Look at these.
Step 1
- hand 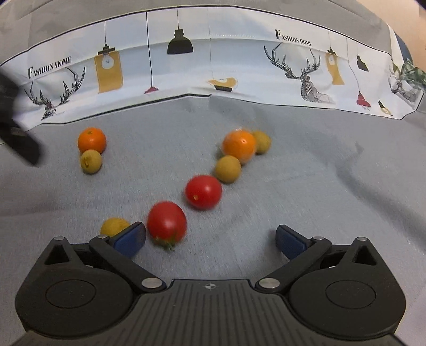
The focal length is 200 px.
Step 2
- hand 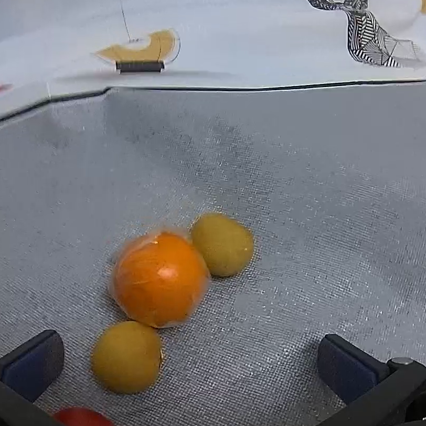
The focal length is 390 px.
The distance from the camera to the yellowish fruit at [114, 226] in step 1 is 12.2 cm.
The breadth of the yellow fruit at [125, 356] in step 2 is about 2.5 cm.
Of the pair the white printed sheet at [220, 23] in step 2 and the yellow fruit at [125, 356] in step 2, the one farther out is the white printed sheet.
